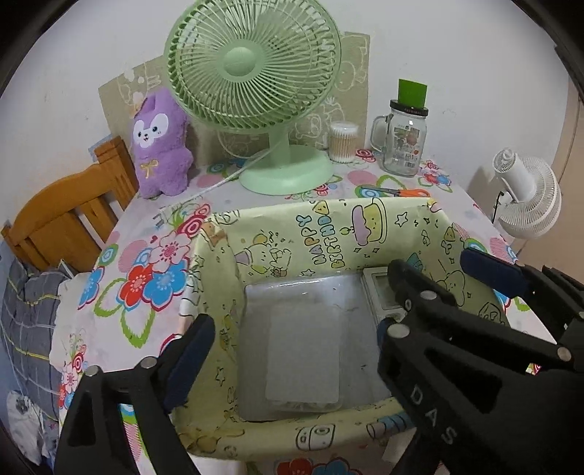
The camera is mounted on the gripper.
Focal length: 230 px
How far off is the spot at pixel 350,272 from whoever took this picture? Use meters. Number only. 0.215
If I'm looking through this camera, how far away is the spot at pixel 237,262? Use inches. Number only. 7.6
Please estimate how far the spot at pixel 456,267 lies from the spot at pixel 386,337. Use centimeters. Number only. 11.9
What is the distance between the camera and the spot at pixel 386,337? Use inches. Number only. 2.4
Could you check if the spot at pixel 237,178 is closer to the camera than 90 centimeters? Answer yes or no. yes
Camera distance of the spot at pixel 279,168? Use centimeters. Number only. 36.3
